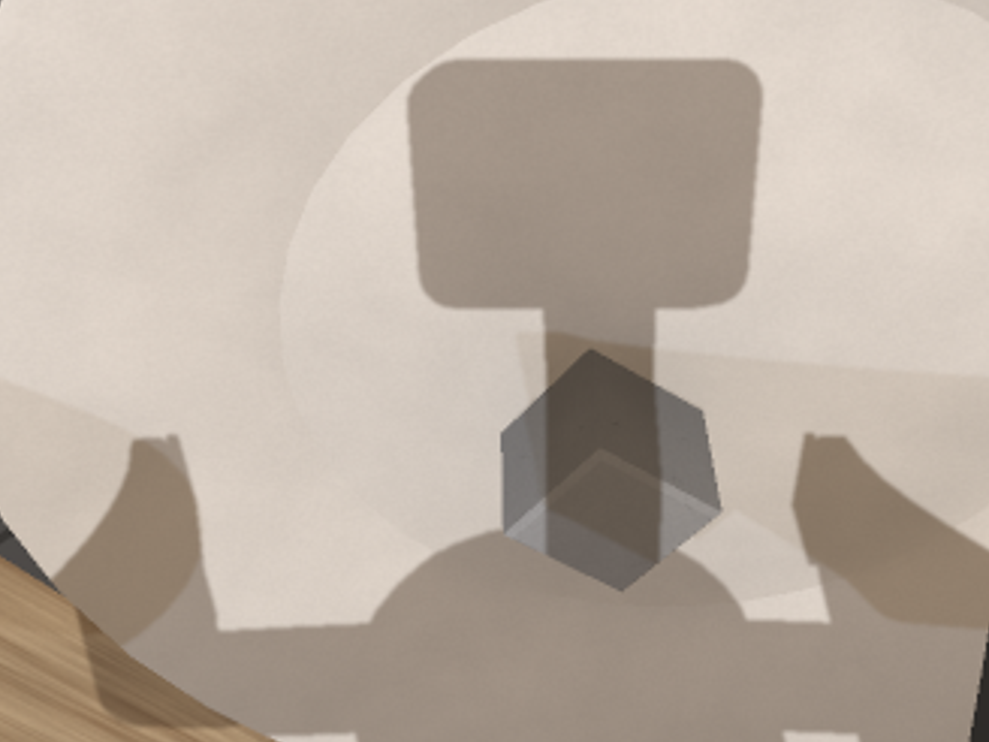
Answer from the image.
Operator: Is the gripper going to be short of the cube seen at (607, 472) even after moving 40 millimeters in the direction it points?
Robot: yes
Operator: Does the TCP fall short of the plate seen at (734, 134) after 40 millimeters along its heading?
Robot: yes
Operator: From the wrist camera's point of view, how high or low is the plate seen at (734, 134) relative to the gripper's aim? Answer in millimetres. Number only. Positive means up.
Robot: 24
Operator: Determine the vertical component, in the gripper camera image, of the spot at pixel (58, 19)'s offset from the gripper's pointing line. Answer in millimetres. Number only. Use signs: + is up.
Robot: 45
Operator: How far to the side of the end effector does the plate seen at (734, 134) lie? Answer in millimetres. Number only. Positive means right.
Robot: 44
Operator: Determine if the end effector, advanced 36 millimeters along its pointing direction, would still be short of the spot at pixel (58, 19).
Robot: yes
